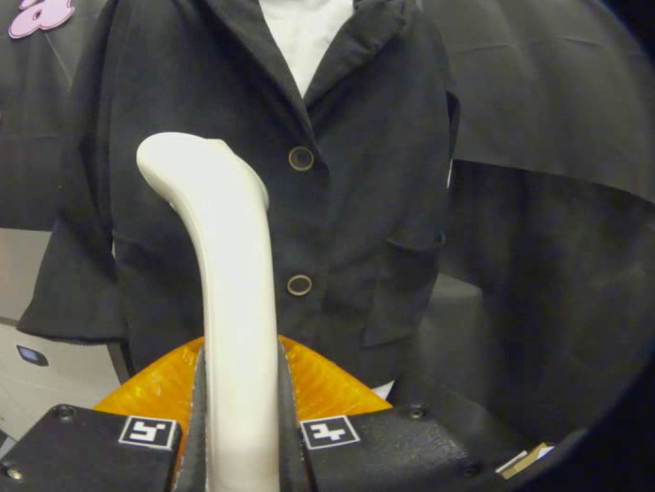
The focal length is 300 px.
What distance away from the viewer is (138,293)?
20.7 centimetres

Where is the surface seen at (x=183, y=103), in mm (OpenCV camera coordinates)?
(-106, -127, 190)

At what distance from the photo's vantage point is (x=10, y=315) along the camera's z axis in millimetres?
182

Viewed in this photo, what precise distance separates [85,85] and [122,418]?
12.33 inches

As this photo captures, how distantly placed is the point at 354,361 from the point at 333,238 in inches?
6.40

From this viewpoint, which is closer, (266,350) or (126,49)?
(266,350)

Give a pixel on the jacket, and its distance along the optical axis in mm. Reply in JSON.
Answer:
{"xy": [250, 153], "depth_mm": 222}

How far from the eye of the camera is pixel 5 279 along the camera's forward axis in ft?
0.733

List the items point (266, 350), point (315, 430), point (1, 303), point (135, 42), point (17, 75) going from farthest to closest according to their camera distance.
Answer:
point (17, 75)
point (1, 303)
point (135, 42)
point (266, 350)
point (315, 430)

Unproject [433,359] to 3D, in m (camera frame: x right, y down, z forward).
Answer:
(0.392, 0.446, 0.935)

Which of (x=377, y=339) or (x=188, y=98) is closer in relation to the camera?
(x=188, y=98)

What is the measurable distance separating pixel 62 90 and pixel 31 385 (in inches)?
27.49

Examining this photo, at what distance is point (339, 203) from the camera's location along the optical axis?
26.0cm

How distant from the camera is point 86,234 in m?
0.243

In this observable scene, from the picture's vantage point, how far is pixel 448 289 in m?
0.918

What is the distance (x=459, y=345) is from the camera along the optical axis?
87.5 cm

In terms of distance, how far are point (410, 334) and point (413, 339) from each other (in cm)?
1.8

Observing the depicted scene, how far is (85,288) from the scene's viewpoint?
0.768 ft

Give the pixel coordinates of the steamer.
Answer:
[229, 281]
